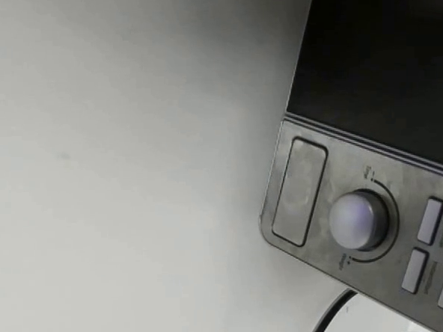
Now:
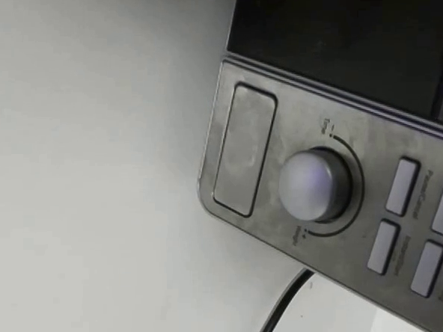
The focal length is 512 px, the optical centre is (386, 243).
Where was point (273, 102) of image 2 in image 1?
[324, 152]
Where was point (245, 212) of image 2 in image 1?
[298, 243]
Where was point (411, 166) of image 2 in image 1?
[437, 204]
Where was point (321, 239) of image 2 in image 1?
[363, 265]
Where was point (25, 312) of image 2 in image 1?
[123, 325]
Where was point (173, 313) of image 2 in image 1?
[233, 330]
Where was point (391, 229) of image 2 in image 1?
[421, 255]
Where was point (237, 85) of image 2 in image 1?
[294, 139]
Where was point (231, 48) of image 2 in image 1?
[290, 109]
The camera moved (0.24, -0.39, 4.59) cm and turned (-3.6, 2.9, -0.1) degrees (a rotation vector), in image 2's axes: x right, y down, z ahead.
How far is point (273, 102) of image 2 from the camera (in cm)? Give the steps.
Match in image 1: (324, 152)
Lens distortion: small
With the camera's turn undone = (324, 152) rotated by (3.6, -2.9, 0.1) degrees = (297, 117)
Parallax in x = 297 - 273 = 24 px
Pixels from centre = 297 - 386 = -89 px
Depth = (focal length * move right - pixels from centre * move ahead) / parallax = (512 * 0.24 - (-89) * 4.59) / 24 = (122.88 - (-408.51)) / 24 = 531.39 / 24 = 22.1 cm
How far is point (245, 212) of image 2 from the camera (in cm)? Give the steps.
Match in image 1: (298, 243)
Lens distortion: small
With the camera's turn undone = (298, 243) rotated by (3.6, -2.9, 0.1) degrees = (271, 210)
Parallax in x = 271 - 245 = 26 px
Pixels from centre = 271 - 386 = -115 px
Depth = (focal length * move right - pixels from centre * move ahead) / parallax = (512 * 0.24 - (-115) * 4.59) / 26 = (122.88 - (-527.85)) / 26 = 650.73 / 26 = 25.0 cm
